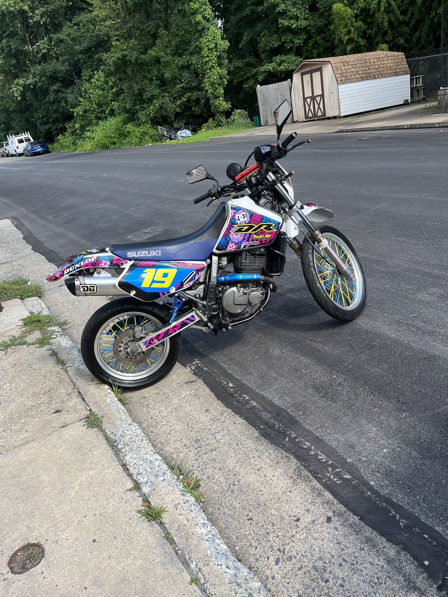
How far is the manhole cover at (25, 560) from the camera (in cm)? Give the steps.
Opposite edges: (8, 568), (43, 547)
Real span ≈ 19.8 cm
Apparent span = √((43 − 8)² + (568 − 547)²) = 41 px
Focal length ≈ 520 px
Depth = focal length × real span ÷ apparent span = 520 × 19.8 ÷ 41 = 251.1 cm
